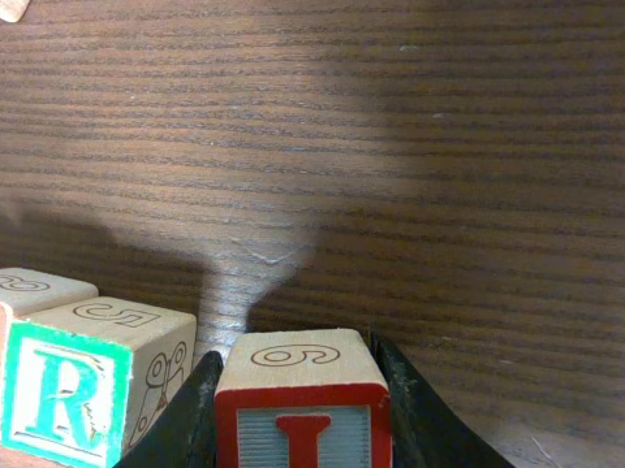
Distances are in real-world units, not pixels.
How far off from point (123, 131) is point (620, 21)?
0.120 m

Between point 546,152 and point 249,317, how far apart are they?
0.079m

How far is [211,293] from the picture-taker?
109mm

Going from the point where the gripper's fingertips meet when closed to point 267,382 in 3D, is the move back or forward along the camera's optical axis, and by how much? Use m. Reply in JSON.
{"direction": "back", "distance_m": 0.021}

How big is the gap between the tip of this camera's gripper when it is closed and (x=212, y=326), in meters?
0.027

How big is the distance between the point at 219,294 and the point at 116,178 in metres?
0.043

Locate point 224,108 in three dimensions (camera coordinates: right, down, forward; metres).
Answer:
(-0.023, -0.032, 0.107)

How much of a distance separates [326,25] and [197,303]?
7.7 centimetres

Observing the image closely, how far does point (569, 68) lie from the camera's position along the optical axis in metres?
0.095

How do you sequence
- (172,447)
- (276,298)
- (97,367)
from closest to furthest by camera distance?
(172,447)
(97,367)
(276,298)

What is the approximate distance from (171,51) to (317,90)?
4.1 cm

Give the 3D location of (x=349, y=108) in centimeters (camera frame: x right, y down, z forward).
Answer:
(0.9, -3.0, 10.2)

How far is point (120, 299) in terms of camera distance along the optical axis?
0.113 meters

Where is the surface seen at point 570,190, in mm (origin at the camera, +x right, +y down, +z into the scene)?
(56, -10, 95)

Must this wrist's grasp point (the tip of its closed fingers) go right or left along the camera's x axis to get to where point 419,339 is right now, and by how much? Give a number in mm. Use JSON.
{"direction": "right", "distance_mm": 31}

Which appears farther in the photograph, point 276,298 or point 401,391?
point 276,298

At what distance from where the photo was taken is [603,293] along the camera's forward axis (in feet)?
0.310

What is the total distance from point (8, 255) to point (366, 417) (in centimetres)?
11.2

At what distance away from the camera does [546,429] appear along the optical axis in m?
0.097

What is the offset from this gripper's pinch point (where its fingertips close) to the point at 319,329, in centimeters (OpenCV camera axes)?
(0.7, -1.1, 1.0)

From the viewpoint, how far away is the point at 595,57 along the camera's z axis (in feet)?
0.308

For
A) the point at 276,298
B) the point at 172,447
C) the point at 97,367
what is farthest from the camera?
the point at 276,298

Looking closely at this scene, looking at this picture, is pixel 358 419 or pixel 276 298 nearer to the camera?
pixel 358 419

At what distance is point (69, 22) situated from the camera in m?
0.114

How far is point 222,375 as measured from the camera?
80mm

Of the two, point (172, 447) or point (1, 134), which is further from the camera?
point (1, 134)

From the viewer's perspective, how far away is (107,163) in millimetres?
113
